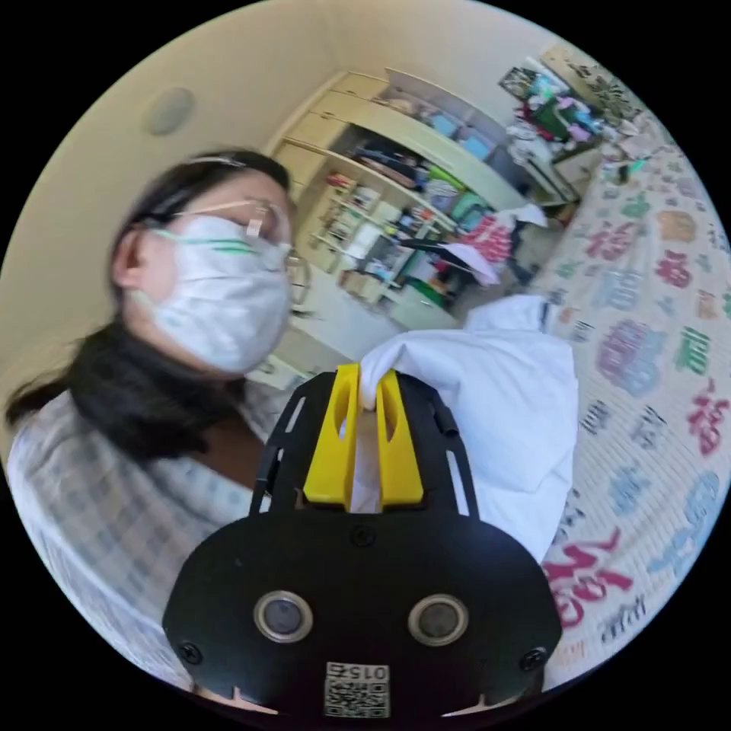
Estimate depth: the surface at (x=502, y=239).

76 centimetres

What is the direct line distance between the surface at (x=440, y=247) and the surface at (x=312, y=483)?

116 centimetres

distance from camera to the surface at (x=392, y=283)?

194 centimetres

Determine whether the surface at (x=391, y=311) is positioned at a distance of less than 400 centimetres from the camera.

yes

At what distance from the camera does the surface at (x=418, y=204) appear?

155 centimetres

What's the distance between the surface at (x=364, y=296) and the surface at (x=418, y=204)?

101 centimetres

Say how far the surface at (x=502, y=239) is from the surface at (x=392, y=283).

126 centimetres

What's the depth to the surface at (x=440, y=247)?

94 centimetres

